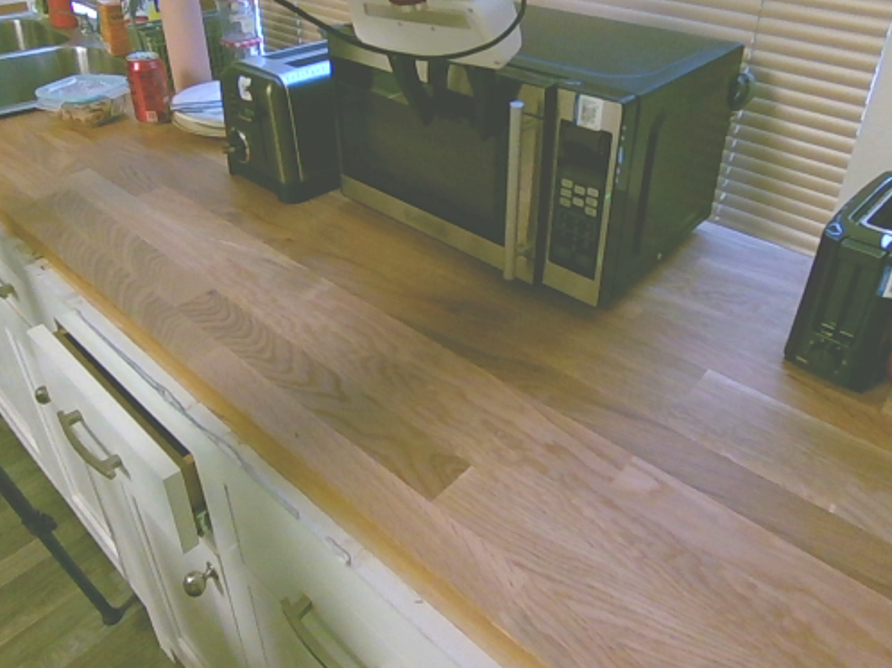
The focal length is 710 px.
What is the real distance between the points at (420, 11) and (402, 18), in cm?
2.7
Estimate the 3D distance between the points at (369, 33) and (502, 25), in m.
0.176
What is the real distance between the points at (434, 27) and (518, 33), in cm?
8.3
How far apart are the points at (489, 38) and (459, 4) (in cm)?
4.0
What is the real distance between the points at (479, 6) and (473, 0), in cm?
0.6
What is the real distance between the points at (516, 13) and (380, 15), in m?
0.151
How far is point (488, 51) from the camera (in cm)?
64.7
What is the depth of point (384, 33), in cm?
72.8
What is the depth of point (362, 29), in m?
0.748
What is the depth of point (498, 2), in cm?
62.3
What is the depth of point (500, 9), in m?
0.625
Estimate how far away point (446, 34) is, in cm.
66.9
